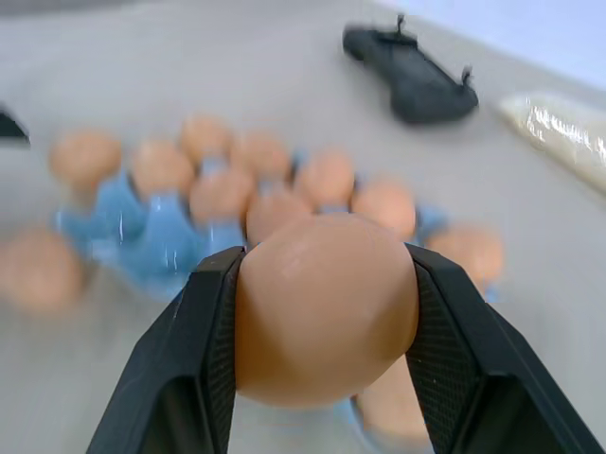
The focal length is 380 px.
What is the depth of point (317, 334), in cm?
7.6
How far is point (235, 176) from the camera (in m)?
0.23
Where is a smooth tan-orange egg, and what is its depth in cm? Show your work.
Position in the image: (161, 167)
Edge pixels: (130, 171), (193, 166)
Span in pixels = sqrt((193 - 130)**2 + (171 - 166)**2) = 63 px
Real span ~ 4.0 cm
Distance = focal length * real span / span in pixels = 380 * 4.0 / 63 = 24.1 cm
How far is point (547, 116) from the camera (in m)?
0.39
